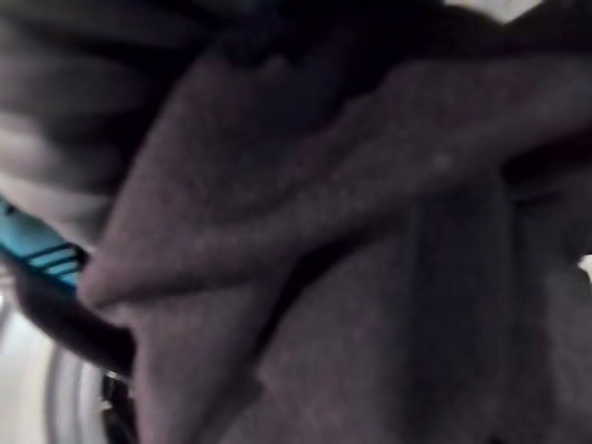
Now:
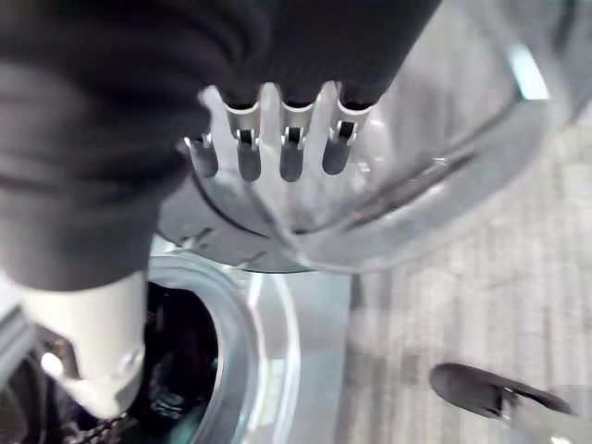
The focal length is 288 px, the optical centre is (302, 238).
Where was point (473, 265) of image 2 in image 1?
moved
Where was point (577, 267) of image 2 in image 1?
moved
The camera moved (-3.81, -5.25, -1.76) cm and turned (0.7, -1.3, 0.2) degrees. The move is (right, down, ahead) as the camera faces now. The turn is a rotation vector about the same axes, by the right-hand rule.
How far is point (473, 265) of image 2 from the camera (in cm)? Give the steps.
Match in image 1: it moved, so can't triangulate
Estimated depth ≈ 7.0 cm
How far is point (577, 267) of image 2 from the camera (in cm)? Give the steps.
Match in image 1: it moved, so can't triangulate
Estimated depth ≈ 6.2 cm
